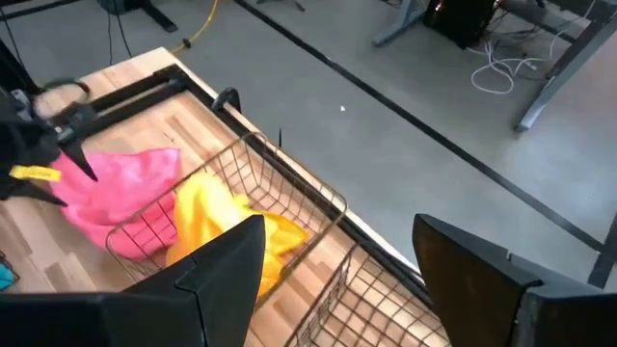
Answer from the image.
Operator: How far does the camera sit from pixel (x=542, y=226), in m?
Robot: 1.68 m
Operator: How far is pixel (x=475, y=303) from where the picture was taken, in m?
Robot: 0.07 m
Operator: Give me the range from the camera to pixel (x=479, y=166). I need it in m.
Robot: 1.88 m
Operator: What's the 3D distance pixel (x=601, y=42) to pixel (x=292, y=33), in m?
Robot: 2.01 m
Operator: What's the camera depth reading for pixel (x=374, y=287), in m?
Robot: 0.53 m
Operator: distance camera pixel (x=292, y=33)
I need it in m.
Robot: 2.49 m
